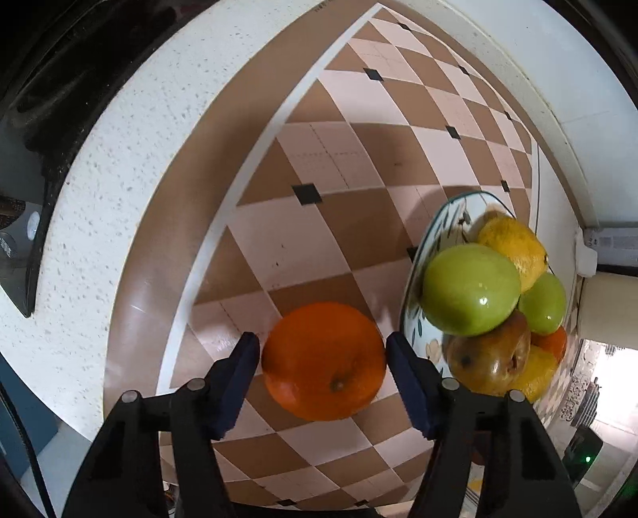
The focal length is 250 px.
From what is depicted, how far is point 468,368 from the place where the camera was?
0.121 m

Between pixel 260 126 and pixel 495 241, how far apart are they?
0.537ft

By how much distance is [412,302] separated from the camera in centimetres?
13.0

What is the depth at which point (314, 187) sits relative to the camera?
138 mm

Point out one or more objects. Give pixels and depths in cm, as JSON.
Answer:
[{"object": "green apple", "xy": [471, 289], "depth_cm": 10.4}, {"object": "lemon", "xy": [514, 247], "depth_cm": 11.9}, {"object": "checkered tablecloth", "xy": [339, 159], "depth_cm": 14.1}, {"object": "floral plate", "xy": [439, 227], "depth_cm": 13.6}, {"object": "brown pear", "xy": [491, 359], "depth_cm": 11.1}]

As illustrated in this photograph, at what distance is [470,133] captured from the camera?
0.172 metres

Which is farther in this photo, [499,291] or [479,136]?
[479,136]

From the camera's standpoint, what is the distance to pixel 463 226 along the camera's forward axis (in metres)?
0.155

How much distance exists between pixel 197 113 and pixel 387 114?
0.131 metres

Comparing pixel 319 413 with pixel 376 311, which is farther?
pixel 376 311

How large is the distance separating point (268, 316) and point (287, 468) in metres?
0.129

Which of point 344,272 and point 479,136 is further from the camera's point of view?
point 479,136

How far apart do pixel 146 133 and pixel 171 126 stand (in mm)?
18

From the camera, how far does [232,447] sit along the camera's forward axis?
5.23 inches

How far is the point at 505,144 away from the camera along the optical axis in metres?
0.190

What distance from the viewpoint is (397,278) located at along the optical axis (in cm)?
15.6

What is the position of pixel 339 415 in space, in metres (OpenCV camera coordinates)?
(0.009, 0.068, 0.101)

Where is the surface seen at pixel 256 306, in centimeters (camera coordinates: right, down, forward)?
(-3.6, 2.0, 13.3)
